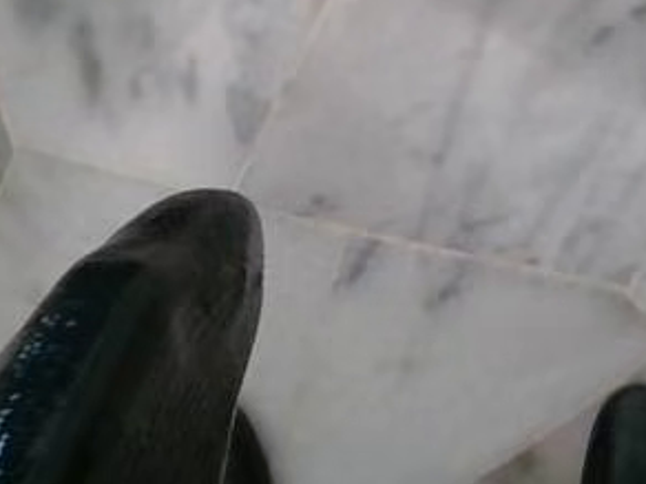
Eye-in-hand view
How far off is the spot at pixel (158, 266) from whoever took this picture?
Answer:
0.081 meters.
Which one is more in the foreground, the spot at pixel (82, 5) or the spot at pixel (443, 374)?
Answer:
The spot at pixel (443, 374).
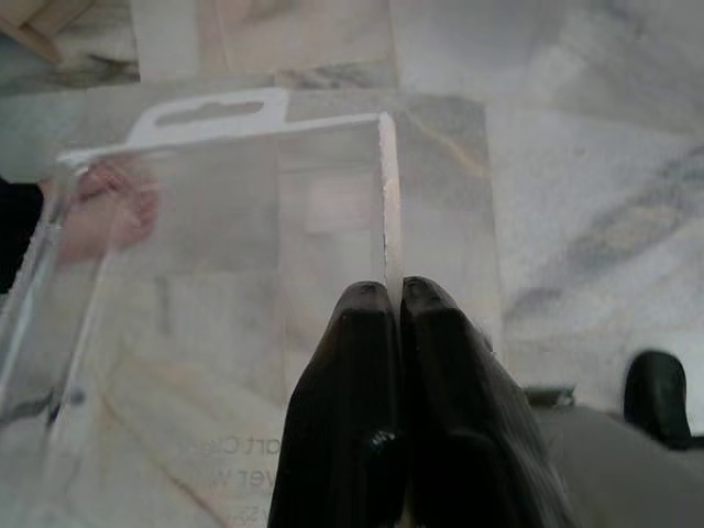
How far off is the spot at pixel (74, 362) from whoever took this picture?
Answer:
0.143 meters.
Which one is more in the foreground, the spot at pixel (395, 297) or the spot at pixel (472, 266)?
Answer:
The spot at pixel (395, 297).
